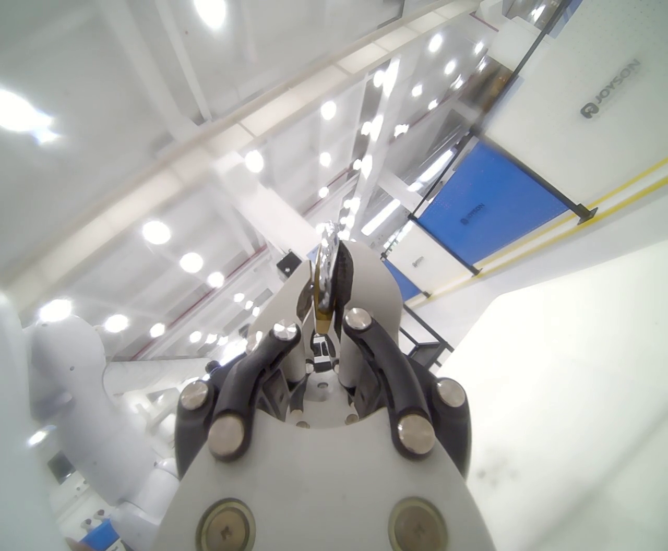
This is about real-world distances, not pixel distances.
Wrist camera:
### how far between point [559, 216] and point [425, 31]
approx. 284 cm

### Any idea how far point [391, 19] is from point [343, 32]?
approx. 92 cm

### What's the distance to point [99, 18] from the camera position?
approx. 146 cm

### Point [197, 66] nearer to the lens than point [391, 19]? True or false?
true

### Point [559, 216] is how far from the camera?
approx. 209 cm

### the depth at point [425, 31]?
approx. 301 cm

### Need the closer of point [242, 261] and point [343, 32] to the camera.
point [343, 32]

